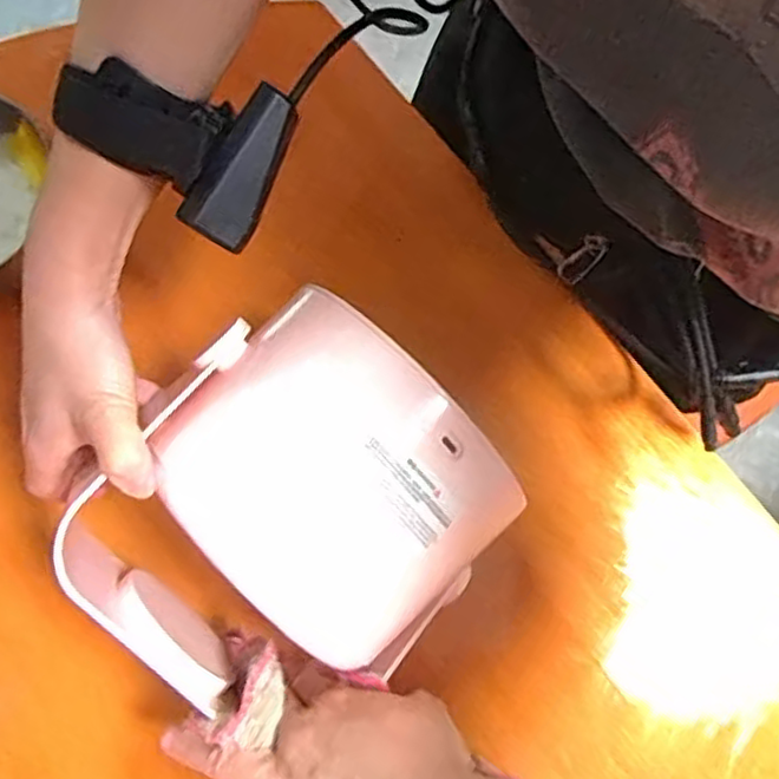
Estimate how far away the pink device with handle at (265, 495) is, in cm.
34.2
